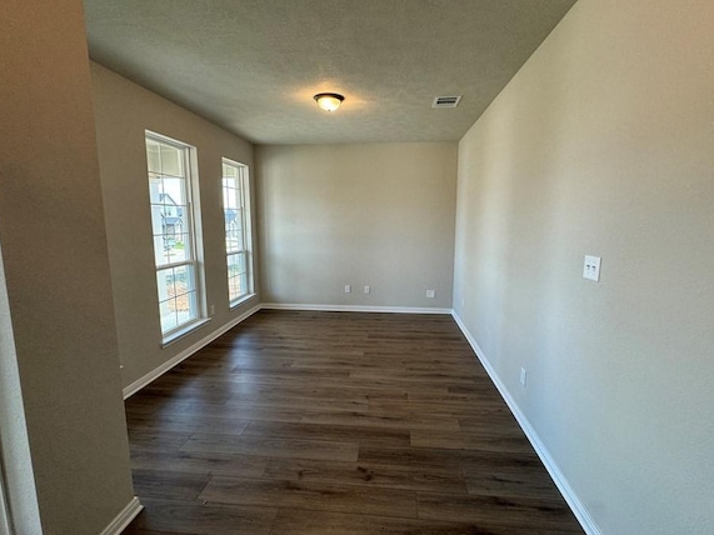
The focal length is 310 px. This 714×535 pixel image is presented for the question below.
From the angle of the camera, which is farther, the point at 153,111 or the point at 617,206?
the point at 153,111

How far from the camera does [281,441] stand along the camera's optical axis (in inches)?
81.2

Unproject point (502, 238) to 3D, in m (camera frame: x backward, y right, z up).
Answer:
(-2.61, 1.24, 0.25)

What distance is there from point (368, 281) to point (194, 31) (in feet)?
12.1

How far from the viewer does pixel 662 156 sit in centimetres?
103

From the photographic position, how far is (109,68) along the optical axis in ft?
7.79

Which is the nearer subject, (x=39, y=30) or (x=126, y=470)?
(x=39, y=30)

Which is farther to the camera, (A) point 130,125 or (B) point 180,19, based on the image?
(A) point 130,125

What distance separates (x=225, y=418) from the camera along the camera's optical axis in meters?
2.32

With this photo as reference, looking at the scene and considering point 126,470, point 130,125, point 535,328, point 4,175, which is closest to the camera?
point 4,175

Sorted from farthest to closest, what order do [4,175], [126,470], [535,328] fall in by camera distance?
[535,328]
[126,470]
[4,175]

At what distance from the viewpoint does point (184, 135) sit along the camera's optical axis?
3.24 m

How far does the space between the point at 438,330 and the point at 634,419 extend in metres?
3.00

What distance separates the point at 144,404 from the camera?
2527mm

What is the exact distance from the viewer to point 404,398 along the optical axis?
2550 mm

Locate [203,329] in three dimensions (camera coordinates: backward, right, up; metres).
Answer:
(-3.69, -1.78, -0.72)

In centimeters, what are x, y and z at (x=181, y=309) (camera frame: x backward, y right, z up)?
(-352, -193, -46)

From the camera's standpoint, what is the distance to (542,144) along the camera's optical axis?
1.90m

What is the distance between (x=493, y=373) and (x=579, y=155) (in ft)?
6.61

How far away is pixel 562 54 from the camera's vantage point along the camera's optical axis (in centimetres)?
167

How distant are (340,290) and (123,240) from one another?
3.02m

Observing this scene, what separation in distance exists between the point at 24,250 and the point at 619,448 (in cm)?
229

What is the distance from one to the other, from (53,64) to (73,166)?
0.35 metres
